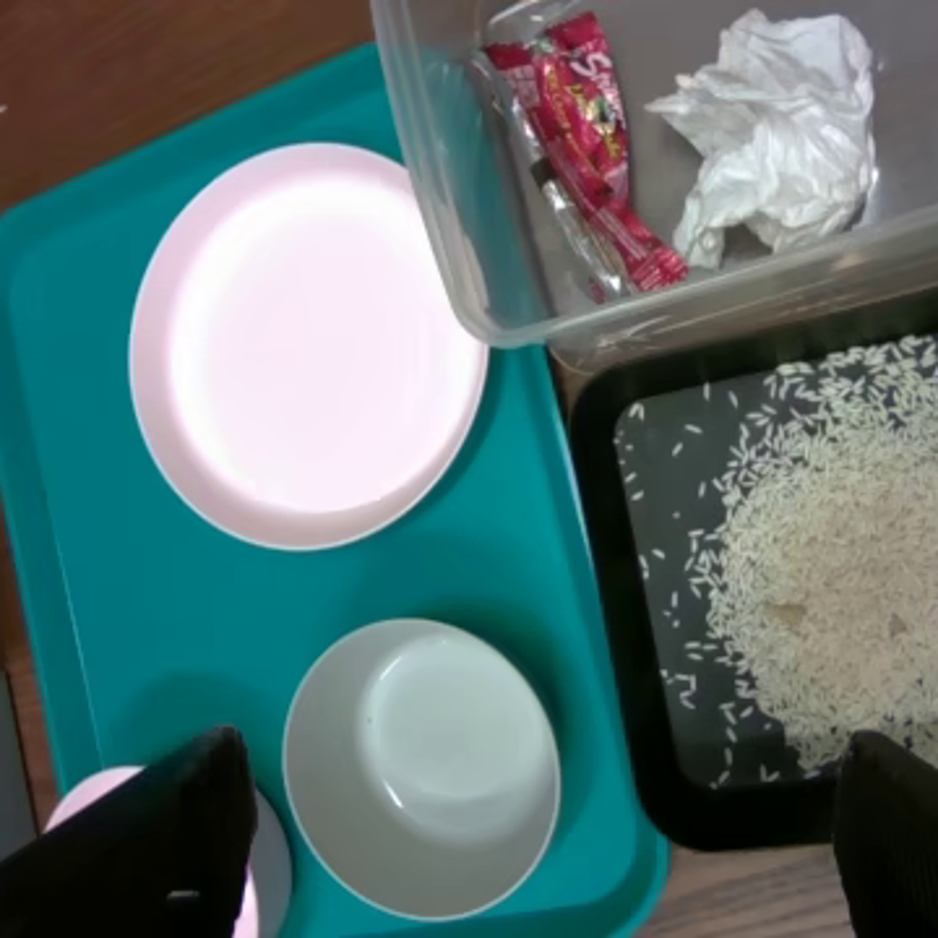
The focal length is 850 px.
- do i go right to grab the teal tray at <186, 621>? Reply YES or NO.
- NO
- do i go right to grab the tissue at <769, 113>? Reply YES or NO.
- YES
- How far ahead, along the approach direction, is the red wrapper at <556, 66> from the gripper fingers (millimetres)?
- Still 319 millimetres.
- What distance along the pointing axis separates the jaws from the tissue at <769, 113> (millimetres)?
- It's 254 millimetres.
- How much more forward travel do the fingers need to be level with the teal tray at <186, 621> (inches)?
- 11.1 inches.
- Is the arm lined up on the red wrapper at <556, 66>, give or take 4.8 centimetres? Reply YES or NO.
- NO
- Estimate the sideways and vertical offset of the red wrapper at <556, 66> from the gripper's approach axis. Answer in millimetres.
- Move the gripper 5 millimetres to the right and 77 millimetres up.
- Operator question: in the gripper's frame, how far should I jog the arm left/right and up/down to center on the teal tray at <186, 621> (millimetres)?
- The alignment correction needed for the teal tray at <186, 621> in the tool frame is 180 millimetres to the left and 177 millimetres down.
